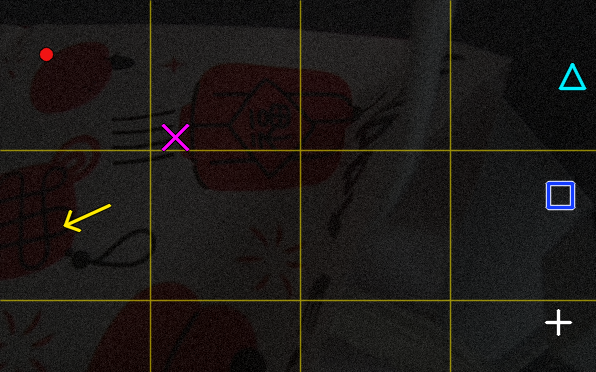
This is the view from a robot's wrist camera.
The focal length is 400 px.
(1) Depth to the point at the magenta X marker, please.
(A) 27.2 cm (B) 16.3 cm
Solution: (B)
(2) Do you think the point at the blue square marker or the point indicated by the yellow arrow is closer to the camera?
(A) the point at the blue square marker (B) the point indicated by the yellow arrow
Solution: (B)
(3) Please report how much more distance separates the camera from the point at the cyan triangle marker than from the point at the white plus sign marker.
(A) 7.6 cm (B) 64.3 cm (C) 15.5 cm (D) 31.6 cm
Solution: (D)
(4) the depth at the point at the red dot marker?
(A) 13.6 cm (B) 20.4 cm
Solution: (B)
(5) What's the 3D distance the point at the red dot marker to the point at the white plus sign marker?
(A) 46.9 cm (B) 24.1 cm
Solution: (B)
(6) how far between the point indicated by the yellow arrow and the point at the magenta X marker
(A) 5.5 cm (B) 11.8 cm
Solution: (A)
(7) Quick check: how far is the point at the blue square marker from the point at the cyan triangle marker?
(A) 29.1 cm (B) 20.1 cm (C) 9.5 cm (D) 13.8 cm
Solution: (D)
